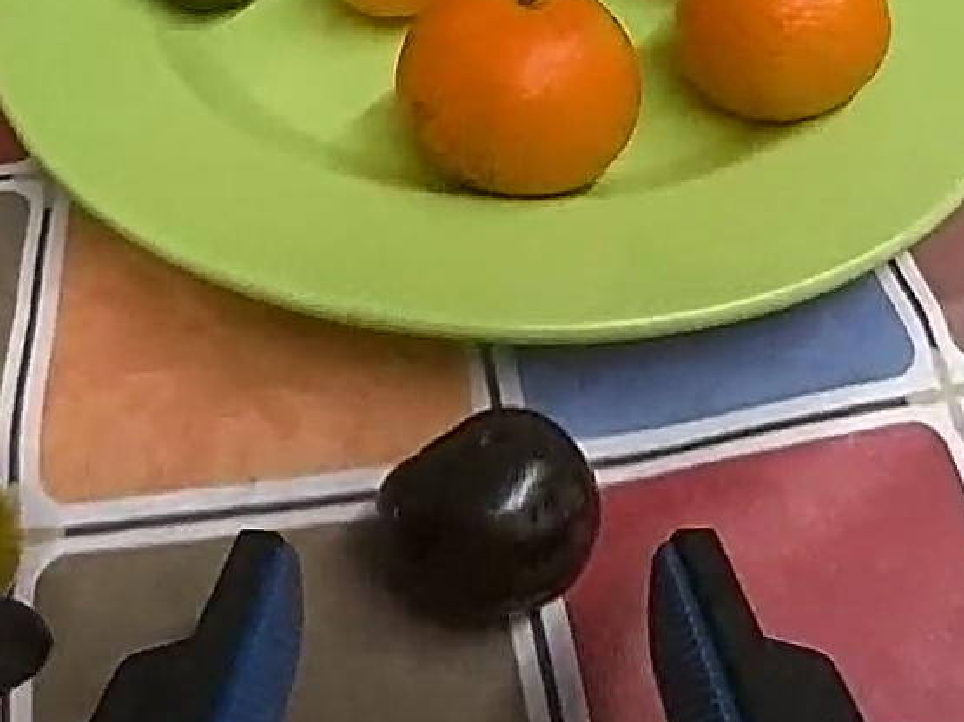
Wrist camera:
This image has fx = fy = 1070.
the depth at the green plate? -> 18.2 cm
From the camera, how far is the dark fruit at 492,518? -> 13.1 cm
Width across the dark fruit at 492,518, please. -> 3.0 cm
